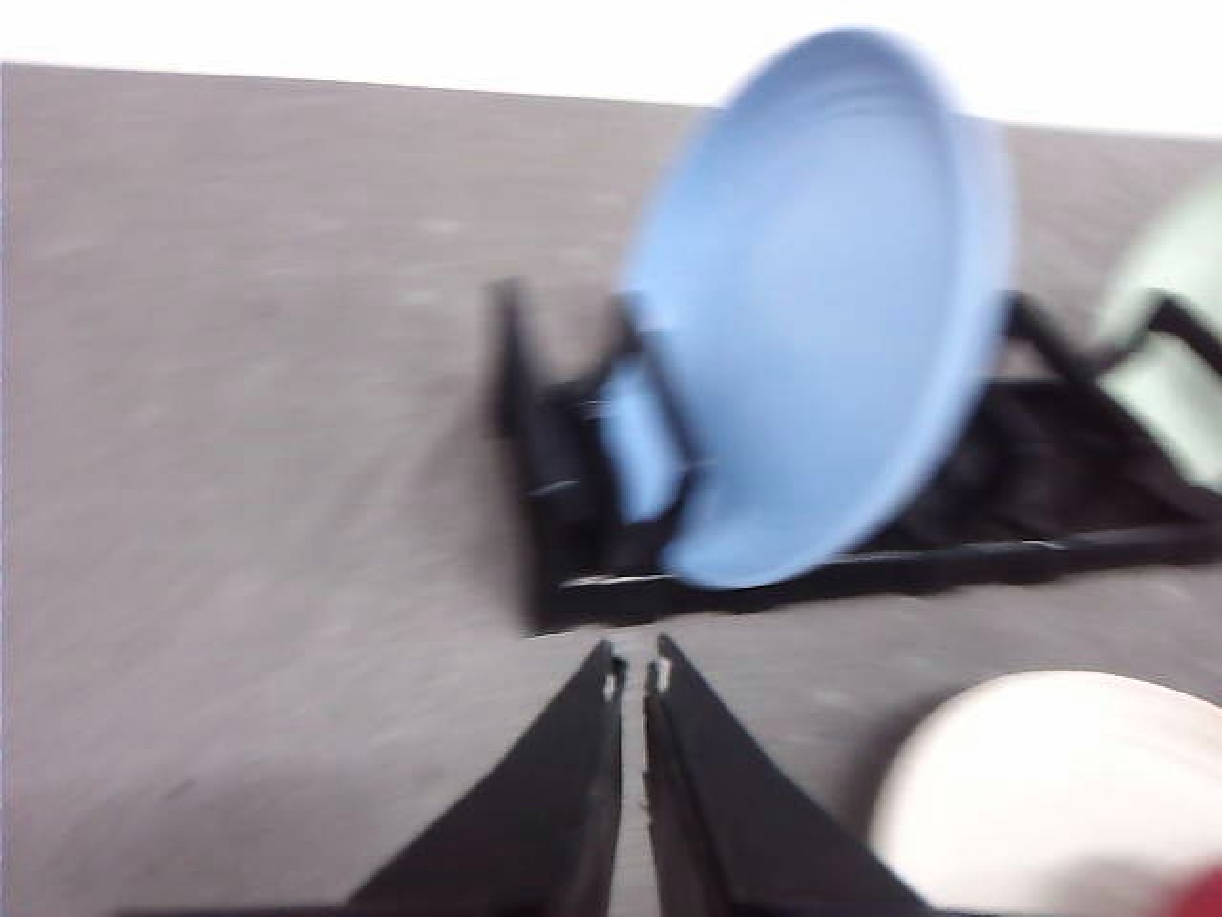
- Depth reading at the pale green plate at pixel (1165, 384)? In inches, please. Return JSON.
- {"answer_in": 17.3}
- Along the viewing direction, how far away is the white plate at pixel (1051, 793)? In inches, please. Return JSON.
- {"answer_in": 11.9}
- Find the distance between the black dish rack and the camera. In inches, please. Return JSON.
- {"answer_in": 16.2}
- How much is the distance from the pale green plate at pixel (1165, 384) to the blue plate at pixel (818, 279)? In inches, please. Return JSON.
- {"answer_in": 9.1}
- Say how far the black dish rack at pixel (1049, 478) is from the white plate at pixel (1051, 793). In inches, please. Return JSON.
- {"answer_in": 6.3}
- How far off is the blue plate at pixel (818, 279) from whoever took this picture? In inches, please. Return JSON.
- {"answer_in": 12.8}
